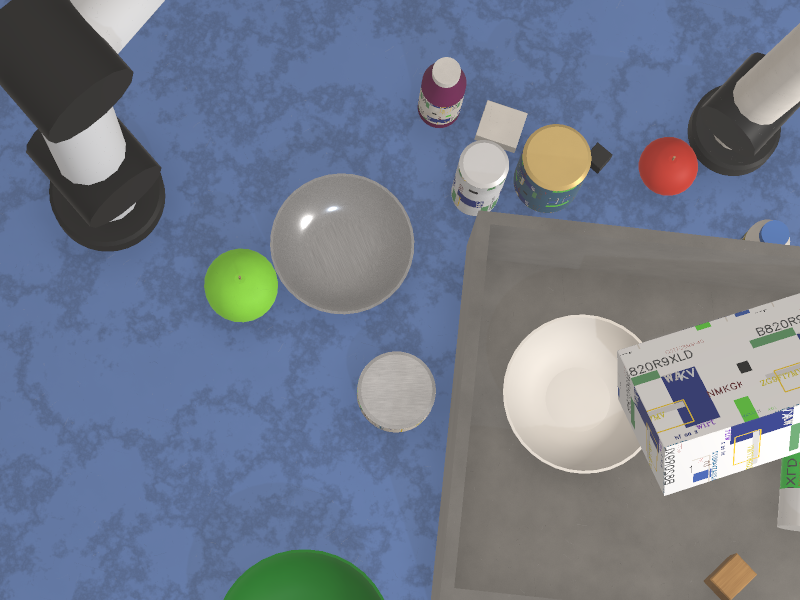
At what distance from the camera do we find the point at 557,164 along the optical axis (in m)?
2.199

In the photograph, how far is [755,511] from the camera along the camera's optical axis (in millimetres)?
2245

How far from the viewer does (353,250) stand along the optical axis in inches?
89.78

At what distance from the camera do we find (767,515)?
2245 millimetres

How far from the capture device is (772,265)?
2.170m

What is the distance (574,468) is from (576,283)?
0.215 meters

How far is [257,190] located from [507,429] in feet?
1.258

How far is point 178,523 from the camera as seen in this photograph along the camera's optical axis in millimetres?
2220

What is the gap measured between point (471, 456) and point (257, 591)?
27.4 centimetres

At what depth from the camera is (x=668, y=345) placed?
6.906 ft

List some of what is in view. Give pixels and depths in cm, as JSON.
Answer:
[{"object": "block", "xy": [730, 577], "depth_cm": 219.0}, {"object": "can", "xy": [479, 177], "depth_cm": 216.8}]

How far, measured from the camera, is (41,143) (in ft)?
6.860

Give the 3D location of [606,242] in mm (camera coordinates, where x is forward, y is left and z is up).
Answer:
(2147, -215, 60)

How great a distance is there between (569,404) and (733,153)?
0.334m

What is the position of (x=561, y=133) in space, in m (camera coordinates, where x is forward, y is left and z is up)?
(2.205, -0.173, 0.178)
